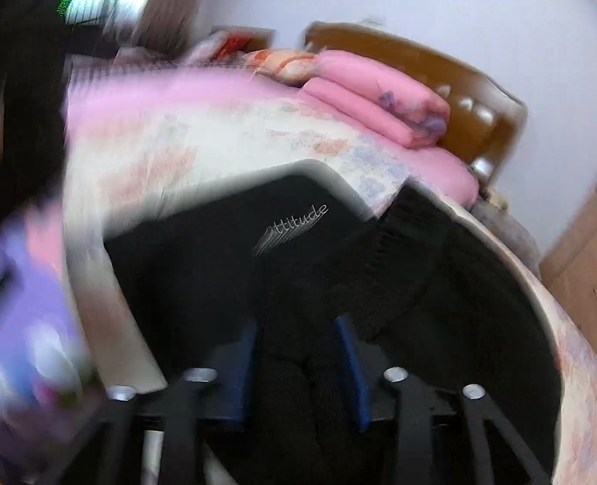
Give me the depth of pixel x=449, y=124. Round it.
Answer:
128 cm
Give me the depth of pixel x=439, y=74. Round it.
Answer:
125 cm
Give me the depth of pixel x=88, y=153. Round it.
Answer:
35 cm
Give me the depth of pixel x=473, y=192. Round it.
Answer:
120 cm
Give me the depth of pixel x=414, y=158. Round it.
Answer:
111 cm
